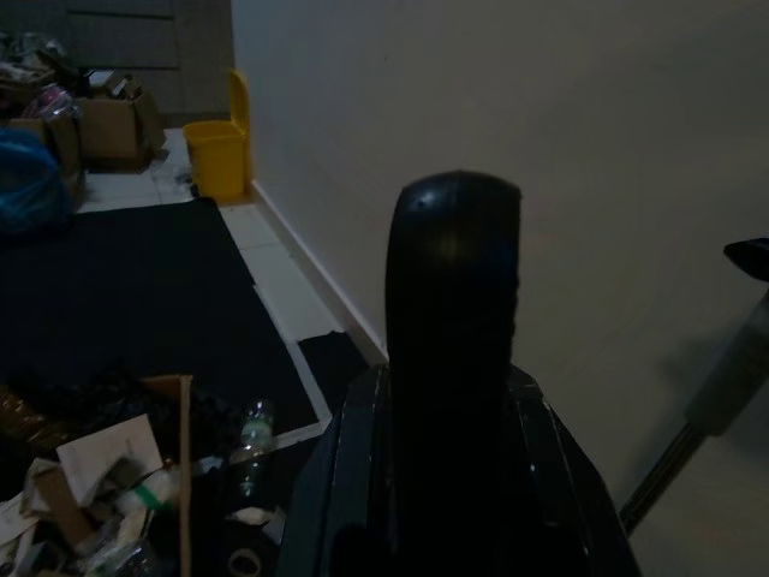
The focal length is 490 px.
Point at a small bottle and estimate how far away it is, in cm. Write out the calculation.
Position in the image: (260, 417)
Opposite edges: (239, 482), (270, 403)
Apparent span = √((270 − 239)² + (482 − 403)²) = 85 px
True span ≈ 17.5 cm
Depth = focal length × true span ÷ apparent span = 490 × 17.5 ÷ 85 = 100.9 cm
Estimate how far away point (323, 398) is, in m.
1.14
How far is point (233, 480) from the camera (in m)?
0.93
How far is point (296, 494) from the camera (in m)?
0.07
